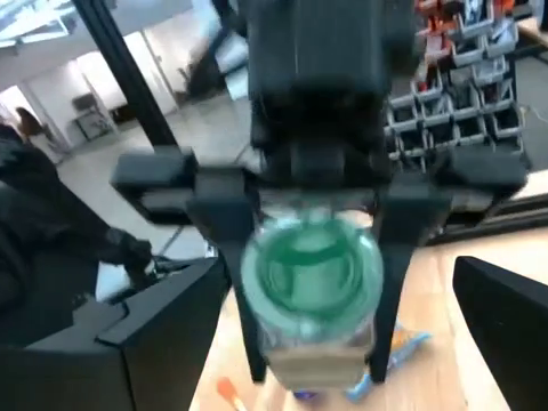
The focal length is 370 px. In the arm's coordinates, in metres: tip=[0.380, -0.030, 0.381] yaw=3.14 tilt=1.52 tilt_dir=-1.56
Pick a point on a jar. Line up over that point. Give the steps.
Jar: at (309, 284)
Going straight down, the gripper lands at: (345, 292)
Offset right in the picture ≈ -0.010 m
Offset up in the picture ≈ 0.005 m
Picture right, in the arm's axes = (cos(yaw), sin(yaw)) = (cos(3.14), sin(3.14)) = (-1.000, 0.002)
Picture up, in the arm's axes = (-sin(yaw), cos(yaw)) = (-0.002, -1.000)
Move = offset right × picture right + offset up × picture up = -0.010 × (-1.000, 0.002) + 0.005 × (-0.002, -1.000) = (0.010, -0.005) m
Goal = tip + move = (0.380, -0.030) + (0.010, -0.005) = (0.390, -0.035) m
Length of the move = √(0.010² + (-0.005)²) = 0.011 m
Lined up to begin with (within 0.02 m)? 0.011 < 0.02, so yes
